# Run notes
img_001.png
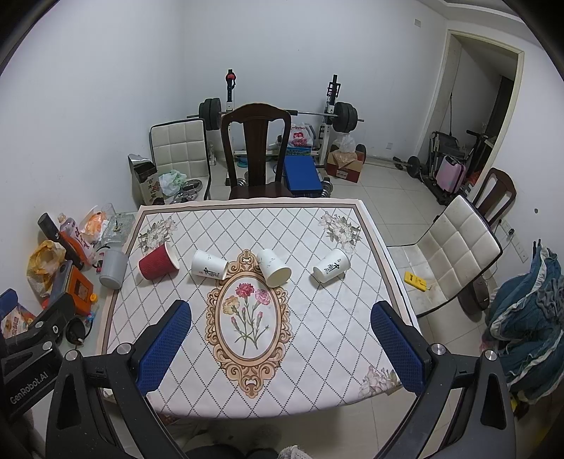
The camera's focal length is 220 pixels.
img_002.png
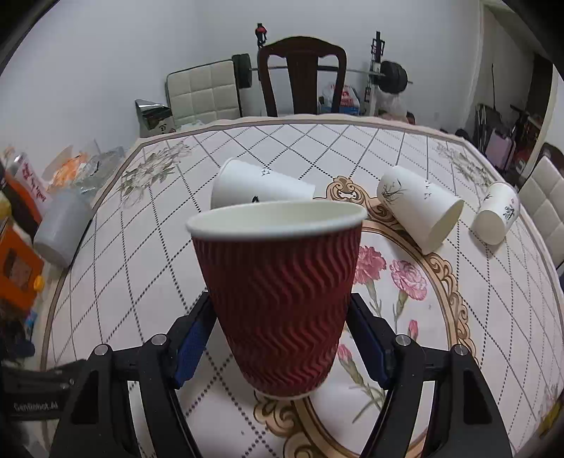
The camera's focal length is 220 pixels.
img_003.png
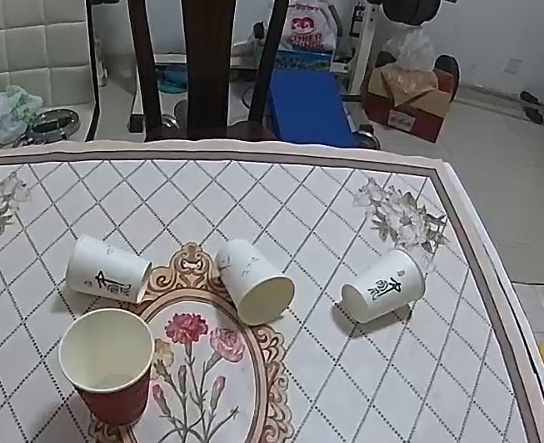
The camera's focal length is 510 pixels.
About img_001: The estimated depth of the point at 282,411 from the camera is 0.369 meters.
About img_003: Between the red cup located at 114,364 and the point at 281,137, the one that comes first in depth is the red cup located at 114,364.
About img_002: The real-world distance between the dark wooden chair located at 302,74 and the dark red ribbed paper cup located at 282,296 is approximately 1.085 meters.
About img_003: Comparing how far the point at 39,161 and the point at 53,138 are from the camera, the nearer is the point at 39,161.
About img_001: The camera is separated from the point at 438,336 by 1.094 meters.
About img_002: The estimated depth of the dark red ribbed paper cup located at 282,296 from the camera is 0.072 meters.
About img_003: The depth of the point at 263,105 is 1.522 meters.
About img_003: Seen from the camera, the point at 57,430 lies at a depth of 0.471 meters.
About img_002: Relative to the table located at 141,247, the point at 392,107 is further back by 1.269 meters.
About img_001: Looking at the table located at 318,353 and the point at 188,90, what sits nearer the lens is the table located at 318,353.
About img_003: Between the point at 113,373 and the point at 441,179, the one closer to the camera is the point at 113,373.
